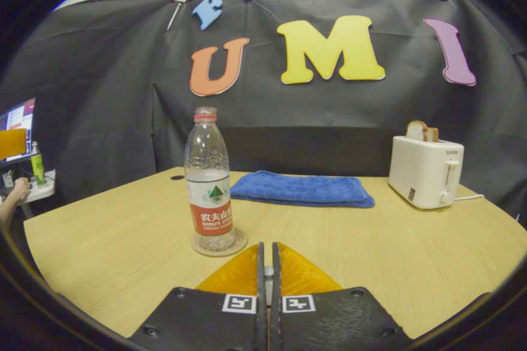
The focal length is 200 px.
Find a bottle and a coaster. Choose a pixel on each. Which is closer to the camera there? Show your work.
Bottle: pixel (206, 157), depth ≈ 21.7 cm
Coaster: pixel (241, 242), depth ≈ 27.8 cm
Compare the depths: 21.7 < 27.8
Answer: bottle
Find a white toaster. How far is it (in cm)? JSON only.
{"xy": [426, 162], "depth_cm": 30.6}
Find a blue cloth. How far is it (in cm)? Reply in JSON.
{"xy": [267, 187], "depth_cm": 46.4}
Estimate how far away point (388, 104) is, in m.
0.467
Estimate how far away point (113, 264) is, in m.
0.197
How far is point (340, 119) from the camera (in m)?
0.551
